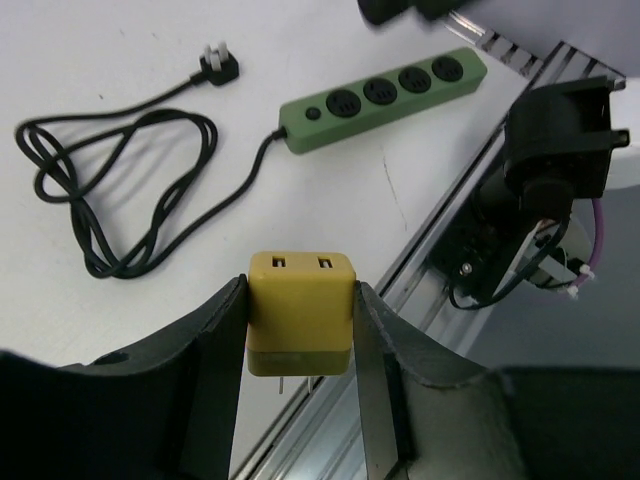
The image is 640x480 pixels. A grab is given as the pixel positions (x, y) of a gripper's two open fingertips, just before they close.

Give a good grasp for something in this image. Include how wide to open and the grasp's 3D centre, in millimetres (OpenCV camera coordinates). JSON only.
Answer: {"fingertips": [[201, 50], [218, 94]], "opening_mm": 66, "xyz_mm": [-119, -187, 427]}

